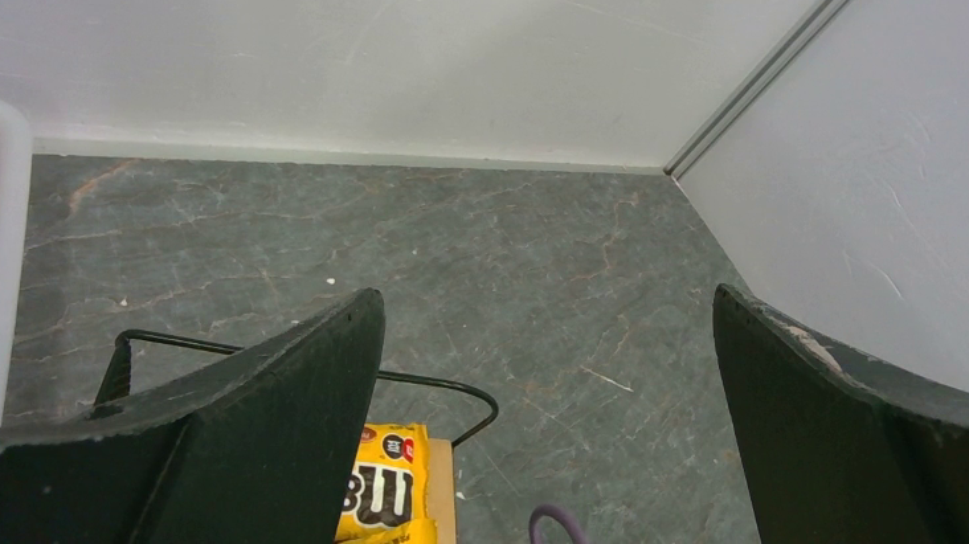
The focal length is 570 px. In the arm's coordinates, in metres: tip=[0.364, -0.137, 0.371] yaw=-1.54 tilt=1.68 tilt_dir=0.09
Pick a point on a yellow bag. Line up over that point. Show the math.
Yellow bag: pixel (385, 490)
Going straight down, the gripper lands at: (369, 517)
Gap right in the picture ≈ 0.005 m
Gap up in the picture ≈ 0.013 m
Picture right, in the arm's axes = (cos(yaw), sin(yaw)) = (cos(-1.54), sin(-1.54)) = (0.031, -1.000)
Picture up, in the arm's axes = (-sin(yaw), cos(yaw)) = (1.000, 0.031)
Move = gap right * picture right + gap up * picture up = 0.005 * (0.031, -1.000) + 0.013 * (1.000, 0.031) = (0.013, -0.005) m
New position = tip + move = (0.364, -0.137) + (0.013, -0.005) = (0.377, -0.142) m
Distance to move = sqrt(0.013^2 + (-0.005)^2) = 0.014 m
Lined up already (within 0.02 m)? 0.014 < 0.02, so yes
